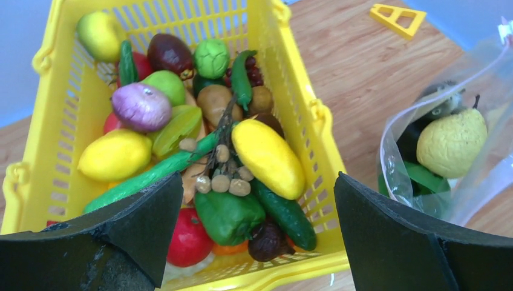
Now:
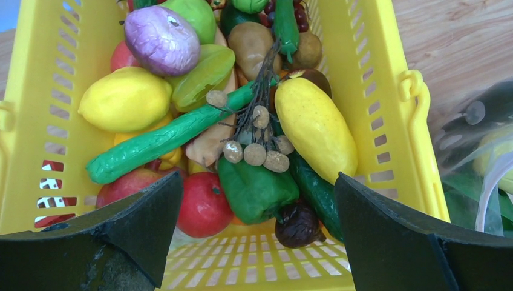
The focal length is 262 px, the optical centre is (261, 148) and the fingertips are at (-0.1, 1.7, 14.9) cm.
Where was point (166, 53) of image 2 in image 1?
[143, 115]
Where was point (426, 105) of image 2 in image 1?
[329, 121]
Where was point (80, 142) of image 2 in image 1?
[78, 191]
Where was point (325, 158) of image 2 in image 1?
[276, 177]
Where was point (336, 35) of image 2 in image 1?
[277, 84]
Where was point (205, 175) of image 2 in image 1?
[186, 210]
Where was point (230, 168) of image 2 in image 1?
[203, 199]
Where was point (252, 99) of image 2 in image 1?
[217, 141]
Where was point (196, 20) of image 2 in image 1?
[168, 89]
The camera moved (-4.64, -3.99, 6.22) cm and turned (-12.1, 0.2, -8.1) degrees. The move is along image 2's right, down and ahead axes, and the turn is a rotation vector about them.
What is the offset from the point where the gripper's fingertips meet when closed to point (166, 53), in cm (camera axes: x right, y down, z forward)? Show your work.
In image 1: (143, 115)
Lens distortion: small
Corrected for the turn = (143, 115) rotated by (12.1, -0.2, 8.1) degrees = (145, 39)
Shift in x = 145 − 166 = -21 px
Pixels from centre = 145 − 261 = -116 px
Depth = (focal length × move right − pixels from centre × move ahead) / shift = (262 × (-4.64) − (-116) × 6.22) / (-21) = (-1215.68 − (-721.52)) / (-21) = -494.16 / (-21) = 23.5 cm
Right of the camera = (x − centre x) × depth / focal length = (166 − 261) × 23.5 / 262 = -8.5 cm
Down from the camera = (y − centre y) × depth / focal length = (53 − 148) × 23.5 / 262 = -8.5 cm
Offset = (right, down, depth) − fingertips = (-8.5, -8.5, 23.5) − (-0.1, 1.7, 14.9) = (-8.4, -10.2, 8.6) cm
Between the fingers? no
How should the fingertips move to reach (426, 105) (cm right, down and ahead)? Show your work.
In image 1: (329, 121)
Lens distortion: small
Corrected for the turn = (329, 121) rotated by (12.1, -0.2, 8.1) degrees = (338, 74)
Shift in x = 338 − 426 = -88 px
Pixels from centre = 338 − 261 = 77 px
Depth = (focal length × move right − pixels from centre × move ahead) / shift = (262 × (-4.64) − 77 × 6.22) / (-88) = (-1215.68 − 478.94) / (-88) = -1694.62 / (-88) = 19.3 cm
Right of the camera ≈ 12.3 cm
Down from the camera ≈ -3.1 cm
Offset = (right, down, depth) − fingertips = (12.3, -3.1, 19.3) − (-0.1, 1.7, 14.9) = (12.4, -4.8, 4.4) cm
Between the fingers? no
